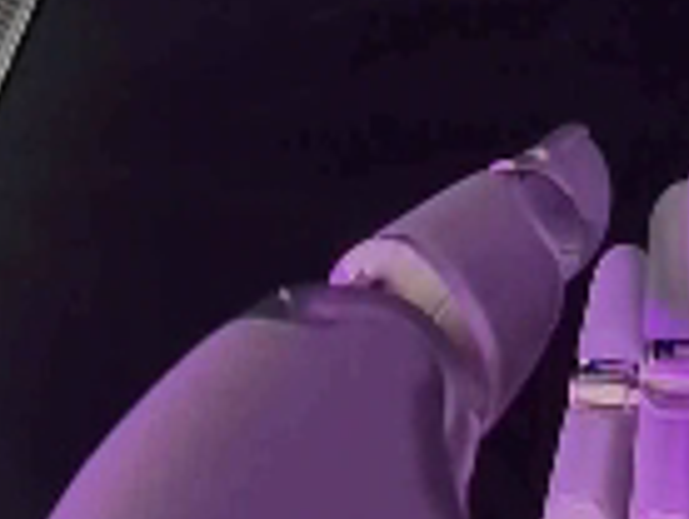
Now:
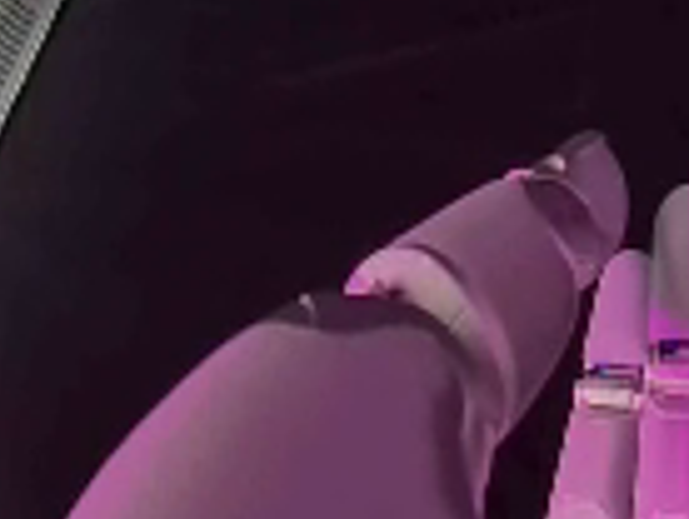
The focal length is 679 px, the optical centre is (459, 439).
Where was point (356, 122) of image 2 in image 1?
[346, 76]
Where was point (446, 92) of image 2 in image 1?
[434, 40]
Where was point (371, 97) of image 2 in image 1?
[360, 50]
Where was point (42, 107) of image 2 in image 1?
[29, 89]
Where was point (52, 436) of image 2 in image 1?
[54, 411]
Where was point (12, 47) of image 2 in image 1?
out of view
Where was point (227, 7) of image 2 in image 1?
out of view
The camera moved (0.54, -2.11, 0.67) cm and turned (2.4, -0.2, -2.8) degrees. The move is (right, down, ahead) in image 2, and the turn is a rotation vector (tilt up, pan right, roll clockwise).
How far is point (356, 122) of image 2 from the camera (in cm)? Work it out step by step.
Match in image 1: (346, 76)
Lens distortion: too large to triangulate
Estimated depth ≈ 82.8 cm
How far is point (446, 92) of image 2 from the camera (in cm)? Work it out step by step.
Match in image 1: (434, 40)
Lens distortion: too large to triangulate
Estimated depth ≈ 79.1 cm
